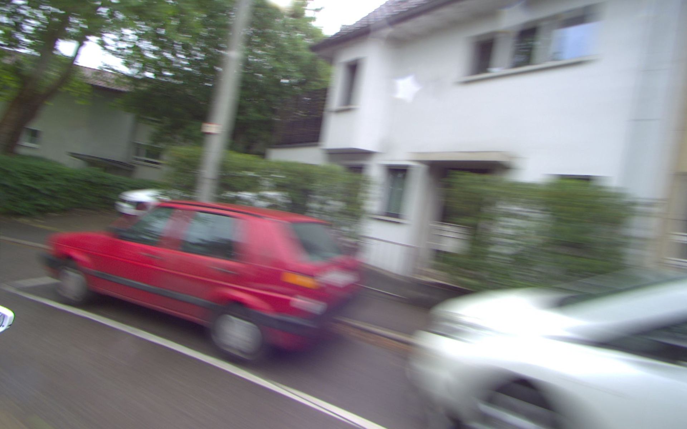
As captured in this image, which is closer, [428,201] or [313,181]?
[313,181]

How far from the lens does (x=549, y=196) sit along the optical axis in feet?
16.5

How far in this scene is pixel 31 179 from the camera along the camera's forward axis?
10.2 metres

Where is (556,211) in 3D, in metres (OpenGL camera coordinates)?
(2.89, 0.17, -4.83)

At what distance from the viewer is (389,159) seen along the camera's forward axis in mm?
9562

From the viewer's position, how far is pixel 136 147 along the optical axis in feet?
77.2

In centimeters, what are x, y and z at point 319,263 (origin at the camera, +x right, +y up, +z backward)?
(-26, -38, -354)

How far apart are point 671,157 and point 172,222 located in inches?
281

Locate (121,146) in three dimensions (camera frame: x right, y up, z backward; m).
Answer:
(-14.15, 4.72, -22.37)

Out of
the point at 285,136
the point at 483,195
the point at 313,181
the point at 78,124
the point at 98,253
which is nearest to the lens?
the point at 98,253

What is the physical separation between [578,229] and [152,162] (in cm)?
2519

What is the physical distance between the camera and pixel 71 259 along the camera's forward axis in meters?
4.33

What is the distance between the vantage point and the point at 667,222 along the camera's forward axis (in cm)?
531

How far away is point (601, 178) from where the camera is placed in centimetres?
608

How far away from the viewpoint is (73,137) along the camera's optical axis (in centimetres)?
2200

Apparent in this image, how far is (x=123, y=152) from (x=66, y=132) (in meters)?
3.51

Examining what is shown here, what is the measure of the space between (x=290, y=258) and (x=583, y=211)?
4099 mm

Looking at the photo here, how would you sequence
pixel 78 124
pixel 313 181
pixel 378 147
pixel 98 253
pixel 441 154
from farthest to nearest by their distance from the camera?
pixel 78 124 → pixel 378 147 → pixel 441 154 → pixel 313 181 → pixel 98 253

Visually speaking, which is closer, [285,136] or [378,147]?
[378,147]

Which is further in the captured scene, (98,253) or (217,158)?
(217,158)

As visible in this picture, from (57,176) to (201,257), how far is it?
9694 mm

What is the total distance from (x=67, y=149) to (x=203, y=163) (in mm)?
20868

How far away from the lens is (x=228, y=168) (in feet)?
23.7
